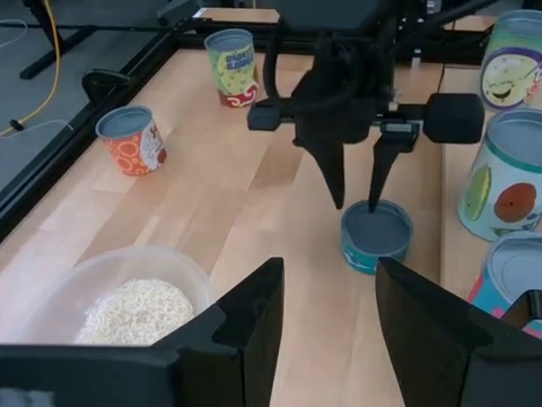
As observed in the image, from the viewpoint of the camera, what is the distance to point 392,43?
9.68 inches

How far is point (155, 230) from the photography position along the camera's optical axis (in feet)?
1.304

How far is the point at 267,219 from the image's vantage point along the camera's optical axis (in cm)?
38.8

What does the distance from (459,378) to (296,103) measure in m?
0.197

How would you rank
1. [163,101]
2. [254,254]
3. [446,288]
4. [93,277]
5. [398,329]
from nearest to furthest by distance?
1. [398,329]
2. [446,288]
3. [93,277]
4. [254,254]
5. [163,101]

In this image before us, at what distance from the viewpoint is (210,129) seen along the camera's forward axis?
50.3 centimetres

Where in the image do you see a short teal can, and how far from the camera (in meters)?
[375,240], 0.322 meters

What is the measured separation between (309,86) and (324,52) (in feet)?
0.091

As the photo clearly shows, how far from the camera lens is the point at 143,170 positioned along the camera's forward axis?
1.475 feet

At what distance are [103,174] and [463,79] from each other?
46.3 cm

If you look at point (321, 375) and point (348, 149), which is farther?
point (348, 149)

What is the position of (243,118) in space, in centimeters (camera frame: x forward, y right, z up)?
(51.3, -3.8, 11.8)

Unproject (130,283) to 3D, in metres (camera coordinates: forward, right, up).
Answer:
(0.331, -0.124, -0.071)

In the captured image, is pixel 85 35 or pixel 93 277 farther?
pixel 85 35

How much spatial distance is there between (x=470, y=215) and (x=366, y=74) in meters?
0.149

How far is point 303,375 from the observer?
28.1 centimetres

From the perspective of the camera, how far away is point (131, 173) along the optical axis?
0.452m

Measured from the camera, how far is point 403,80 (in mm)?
530
